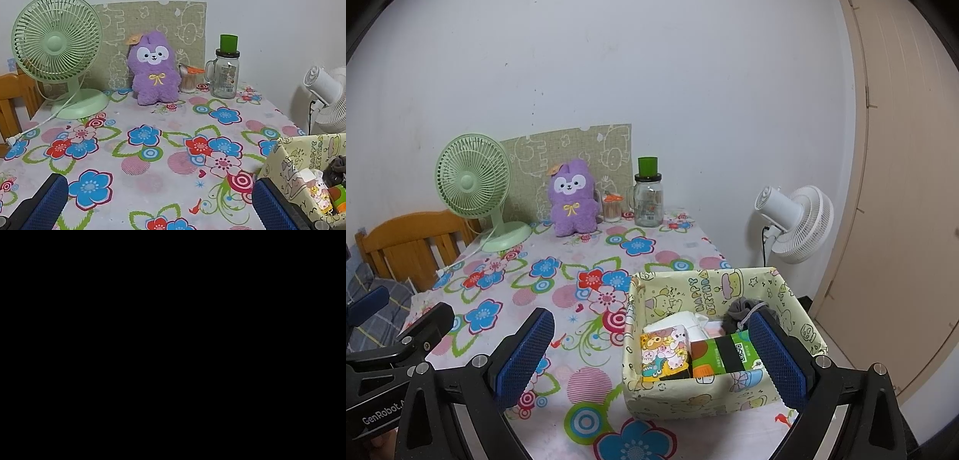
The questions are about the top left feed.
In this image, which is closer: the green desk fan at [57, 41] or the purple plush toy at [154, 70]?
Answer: the green desk fan
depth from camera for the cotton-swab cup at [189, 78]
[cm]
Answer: 66.0 cm
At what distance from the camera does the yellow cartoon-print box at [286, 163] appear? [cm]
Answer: 24.8 cm
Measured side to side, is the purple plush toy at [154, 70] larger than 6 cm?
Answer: yes
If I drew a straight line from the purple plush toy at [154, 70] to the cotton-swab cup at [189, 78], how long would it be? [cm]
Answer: 12.2 cm
